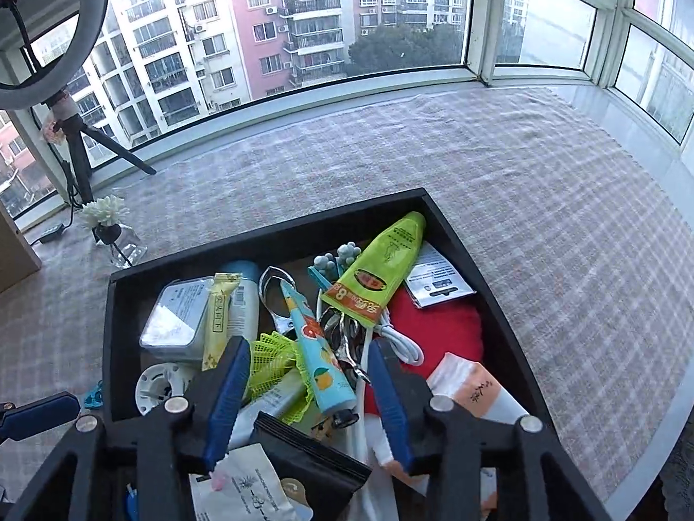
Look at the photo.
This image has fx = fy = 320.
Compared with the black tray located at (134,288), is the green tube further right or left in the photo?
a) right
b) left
a)
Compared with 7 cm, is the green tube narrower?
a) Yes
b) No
a)
